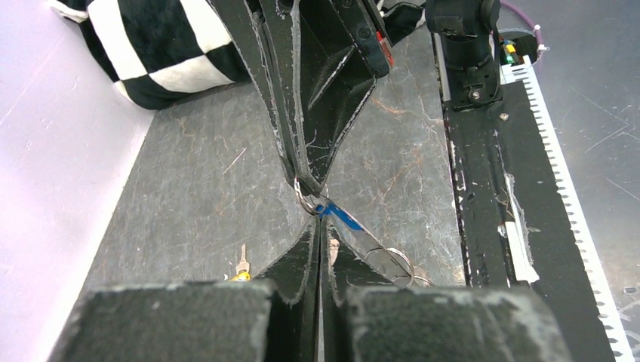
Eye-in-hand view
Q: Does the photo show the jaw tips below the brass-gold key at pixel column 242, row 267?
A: No.
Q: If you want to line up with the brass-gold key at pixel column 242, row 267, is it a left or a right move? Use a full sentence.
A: Aligning the TCP with the brass-gold key at pixel column 242, row 267 requires a shift to the left.
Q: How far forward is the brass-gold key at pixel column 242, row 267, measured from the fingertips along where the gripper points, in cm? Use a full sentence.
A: Along where the gripper points, the separation between its tips and the brass-gold key at pixel column 242, row 267 is 14.1 centimetres.
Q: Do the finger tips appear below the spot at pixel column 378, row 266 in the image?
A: No.
